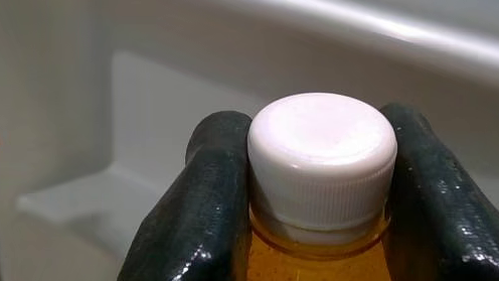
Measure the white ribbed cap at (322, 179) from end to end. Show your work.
True size ≈ 3.2 cm
Opposite edges: (322, 93), (322, 244)
Size in pixels = 244 - 93 = 151 px
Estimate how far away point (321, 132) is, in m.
0.077
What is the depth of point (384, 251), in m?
0.080
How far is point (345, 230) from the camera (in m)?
0.073
